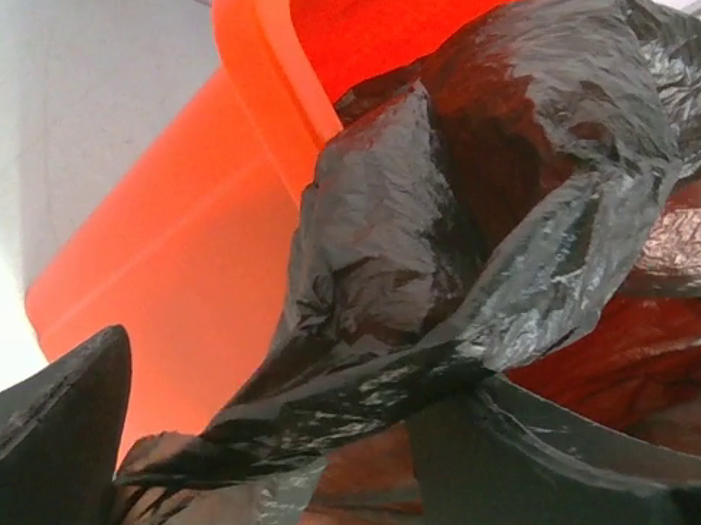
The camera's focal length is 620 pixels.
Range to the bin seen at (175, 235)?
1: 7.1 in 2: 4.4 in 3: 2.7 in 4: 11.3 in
4
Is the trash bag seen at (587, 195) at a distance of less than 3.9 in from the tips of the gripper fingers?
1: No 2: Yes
2
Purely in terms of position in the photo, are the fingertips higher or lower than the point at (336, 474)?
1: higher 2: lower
1
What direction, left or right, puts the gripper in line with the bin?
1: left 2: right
1
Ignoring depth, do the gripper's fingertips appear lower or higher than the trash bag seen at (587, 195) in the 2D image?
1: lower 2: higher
1
